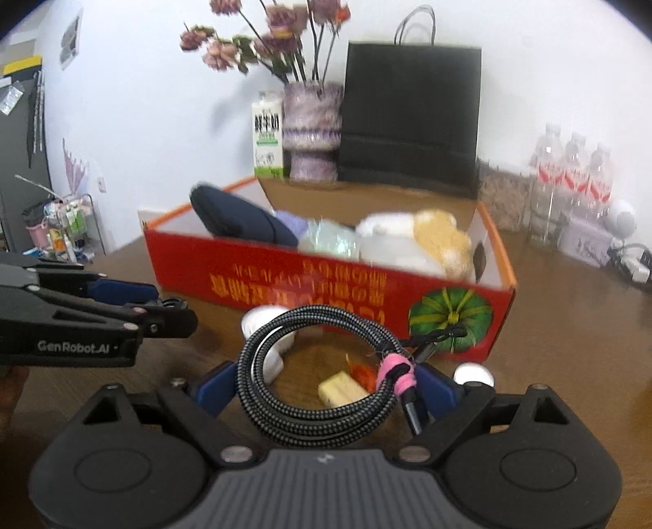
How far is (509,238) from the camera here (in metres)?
0.441

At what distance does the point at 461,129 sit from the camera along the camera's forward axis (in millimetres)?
420

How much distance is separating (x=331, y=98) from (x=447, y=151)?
0.810ft

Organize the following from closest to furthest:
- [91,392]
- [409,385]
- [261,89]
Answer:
[409,385], [91,392], [261,89]

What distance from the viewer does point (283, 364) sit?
213mm

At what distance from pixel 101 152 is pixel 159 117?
580 mm

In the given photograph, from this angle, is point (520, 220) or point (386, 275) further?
point (520, 220)

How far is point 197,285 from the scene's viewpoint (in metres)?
0.268

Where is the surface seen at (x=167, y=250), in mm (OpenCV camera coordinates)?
(-151, -41, 256)

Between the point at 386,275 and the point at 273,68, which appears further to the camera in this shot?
the point at 273,68

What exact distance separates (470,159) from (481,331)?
0.381m

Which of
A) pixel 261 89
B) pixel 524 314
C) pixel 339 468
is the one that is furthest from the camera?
pixel 261 89

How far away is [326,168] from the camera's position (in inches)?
23.37

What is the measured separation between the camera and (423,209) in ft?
1.229

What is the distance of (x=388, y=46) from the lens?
1.316 ft

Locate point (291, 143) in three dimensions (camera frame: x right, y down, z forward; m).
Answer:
(-0.072, -0.308, 0.562)

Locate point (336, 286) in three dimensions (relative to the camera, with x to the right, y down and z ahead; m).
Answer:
(0.007, -0.005, 0.212)

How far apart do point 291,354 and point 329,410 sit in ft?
0.345

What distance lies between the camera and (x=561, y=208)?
15.91 inches

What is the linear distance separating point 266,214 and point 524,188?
439 mm

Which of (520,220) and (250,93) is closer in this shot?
(520,220)

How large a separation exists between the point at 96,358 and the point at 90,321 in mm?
16

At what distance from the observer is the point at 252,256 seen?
222 mm
